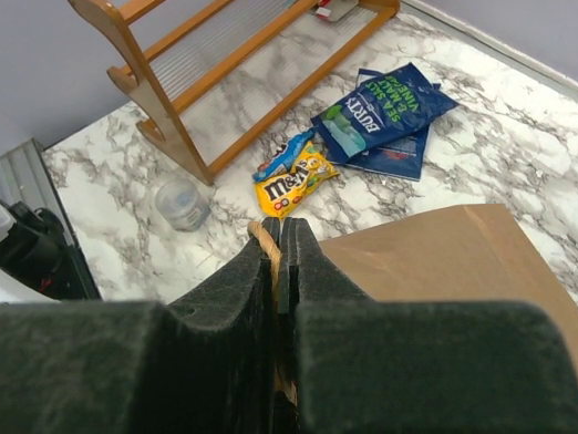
After a pan to centre the blue packet at 391,106 that stops halfway, on which side of centre does the blue packet at 391,106 remain, right or left? -> right
Should a centred tool travel away from or towards the left side of the frame to grab the blue packet at 391,106? -> away from
